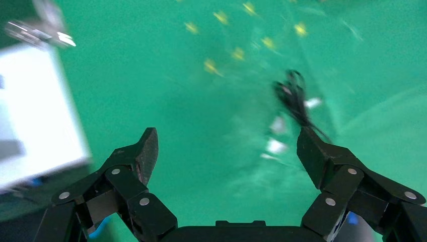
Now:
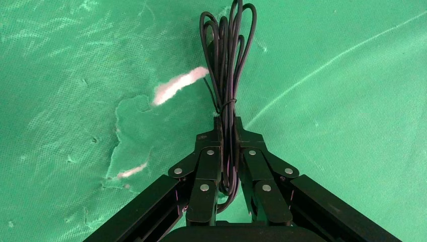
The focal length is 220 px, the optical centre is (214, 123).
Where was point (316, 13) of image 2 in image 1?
[364, 79]
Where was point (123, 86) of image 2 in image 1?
[266, 111]
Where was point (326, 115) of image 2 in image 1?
[370, 134]
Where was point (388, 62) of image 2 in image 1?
[407, 107]
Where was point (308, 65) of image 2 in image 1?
[360, 106]
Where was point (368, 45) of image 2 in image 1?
[394, 97]
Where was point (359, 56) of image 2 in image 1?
[389, 103]
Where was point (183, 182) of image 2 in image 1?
on the gripper
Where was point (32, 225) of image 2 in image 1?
[216, 176]
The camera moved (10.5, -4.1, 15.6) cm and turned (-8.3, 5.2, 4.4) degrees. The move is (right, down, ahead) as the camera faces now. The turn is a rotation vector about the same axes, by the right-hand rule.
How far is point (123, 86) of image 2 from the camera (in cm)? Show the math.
In image 1: (266, 111)
Lens distortion: small
With the camera's turn undone = (266, 111) rotated by (8.3, -5.2, -4.4) degrees = (244, 76)
Shift in x = 244 - 123 = 121 px
Pixels from centre = 244 - 214 = 30 px
Depth = (focal length × move right - pixels from centre × move ahead) / shift = (220 × 10.5 - 30 × 15.6) / 121 = (2310 - 468) / 121 = 1842 / 121 = 15.2 cm
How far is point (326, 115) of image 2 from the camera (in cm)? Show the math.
In image 1: (370, 134)
Lens distortion: small
With the camera's turn undone = (370, 134) rotated by (8.3, -5.2, -4.4) degrees = (342, 92)
Shift in y = 92 - 115 = -23 px
Pixels from centre = 92 - 123 = -31 px
Depth = (focal length × move down - pixels from centre × move ahead) / shift = (220 × (-4.1) - (-31) × 15.6) / (-23) = (-902 - (-483.6)) / (-23) = -418.4 / (-23) = 18.2 cm
